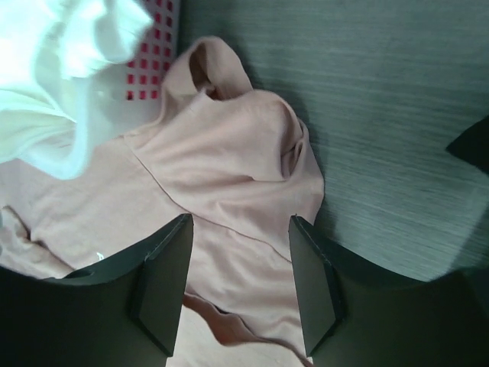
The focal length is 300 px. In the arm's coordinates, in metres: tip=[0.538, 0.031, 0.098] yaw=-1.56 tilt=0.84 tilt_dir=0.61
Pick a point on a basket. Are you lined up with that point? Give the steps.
Basket: at (119, 99)
Where the gripper would land if it went straight down: (295, 191)
Offset right in the picture ≈ -0.093 m
Offset up in the picture ≈ 0.061 m
Picture right, in the arm's axes = (cos(yaw), sin(yaw)) = (cos(-1.56), sin(-1.56)) = (0.011, -1.000)
Picture up, in the arm's axes = (-sin(yaw), cos(yaw)) = (1.000, 0.011)
Move = offset right × picture right + offset up × picture up = -0.093 × (0.011, -1.000) + 0.061 × (1.000, 0.011) = (0.060, 0.094) m
Target = tip + move = (0.538, 0.031) + (0.060, 0.094) = (0.598, 0.125) m
Distance to move = √(0.060² + 0.094²) = 0.112 m
Lined up (within 0.02 m)? 0.112 ≥ 0.02, so no
